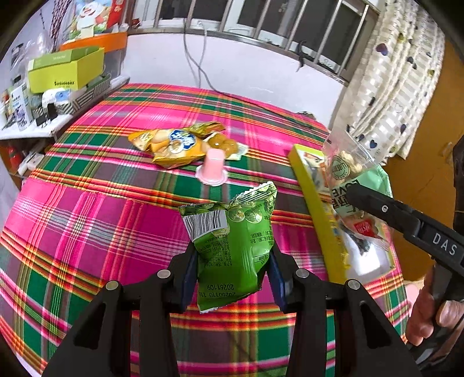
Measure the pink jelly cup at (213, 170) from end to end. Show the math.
Actual span ≈ 5.1 cm
Endpoints: (205, 184), (224, 153)
Span in pixels = √((224 − 205)² + (184 − 153)²) = 36 px
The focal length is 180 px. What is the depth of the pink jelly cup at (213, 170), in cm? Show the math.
Depth = focal length × actual span / span in pixels = 180 × 5.1 / 36 = 25.5 cm
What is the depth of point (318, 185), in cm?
25.8
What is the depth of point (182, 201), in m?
0.223
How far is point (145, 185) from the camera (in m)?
0.222
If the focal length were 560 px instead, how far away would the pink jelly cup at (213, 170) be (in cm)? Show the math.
Depth = focal length × actual span / span in pixels = 560 × 5.1 / 36 = 79.3 cm
